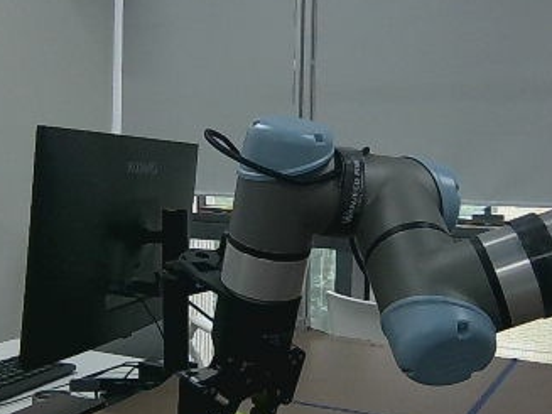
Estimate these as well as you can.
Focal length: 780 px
Operator: How far back from the lens is point 49,315?
Robot: Looks like 101.6 cm.
Operator: distance from camera to point 296,369?
Robot: That's 72.9 cm.
Operator: Which one is deeper in the image, point 296,166 or point 303,406?
Robot: Probably point 303,406.
